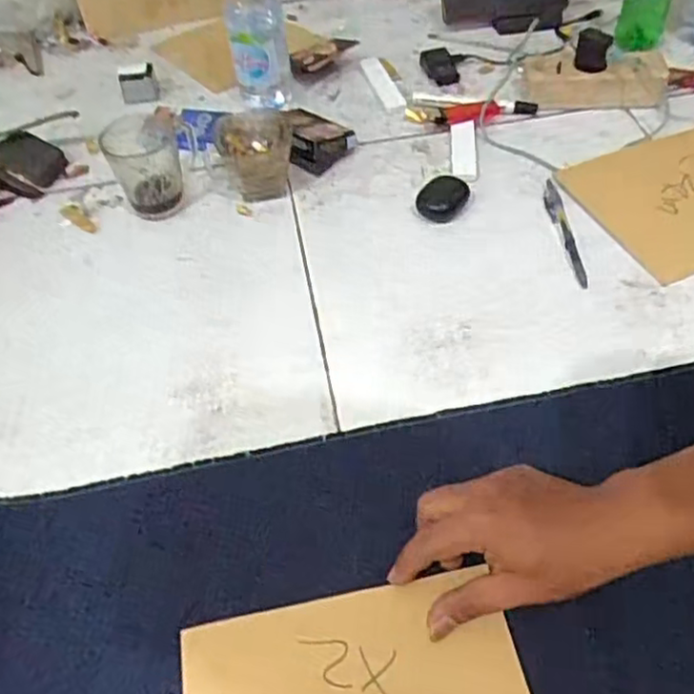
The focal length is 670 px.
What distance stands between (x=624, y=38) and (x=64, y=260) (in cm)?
76.9

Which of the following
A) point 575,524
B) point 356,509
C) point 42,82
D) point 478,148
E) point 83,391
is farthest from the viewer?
point 42,82

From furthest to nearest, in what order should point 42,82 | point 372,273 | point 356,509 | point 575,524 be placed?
point 42,82
point 372,273
point 356,509
point 575,524

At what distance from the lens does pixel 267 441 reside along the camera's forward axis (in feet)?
1.732

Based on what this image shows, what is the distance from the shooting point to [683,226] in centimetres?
66.8

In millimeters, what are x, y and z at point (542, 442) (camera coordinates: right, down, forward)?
(154, 75, 527)

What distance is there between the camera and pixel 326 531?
503 millimetres

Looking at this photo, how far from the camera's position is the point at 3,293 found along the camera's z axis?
0.645 m

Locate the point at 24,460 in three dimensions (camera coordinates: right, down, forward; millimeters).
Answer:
(-253, 89, 526)

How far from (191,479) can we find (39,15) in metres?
0.824

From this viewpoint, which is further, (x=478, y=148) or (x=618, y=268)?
(x=478, y=148)

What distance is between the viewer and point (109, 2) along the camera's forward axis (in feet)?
3.188

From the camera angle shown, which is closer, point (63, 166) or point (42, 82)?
point (63, 166)

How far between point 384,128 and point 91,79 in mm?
425

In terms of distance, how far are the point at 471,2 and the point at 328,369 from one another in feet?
2.345

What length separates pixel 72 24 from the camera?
39.67 inches

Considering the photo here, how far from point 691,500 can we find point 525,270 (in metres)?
0.299

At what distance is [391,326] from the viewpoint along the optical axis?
23.64 inches

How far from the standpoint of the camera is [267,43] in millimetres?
774

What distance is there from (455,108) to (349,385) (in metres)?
0.404

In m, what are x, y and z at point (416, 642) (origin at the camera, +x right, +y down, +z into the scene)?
(0.044, 0.188, 0.425)

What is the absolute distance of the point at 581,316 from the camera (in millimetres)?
587

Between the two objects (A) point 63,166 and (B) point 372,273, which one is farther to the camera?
(A) point 63,166
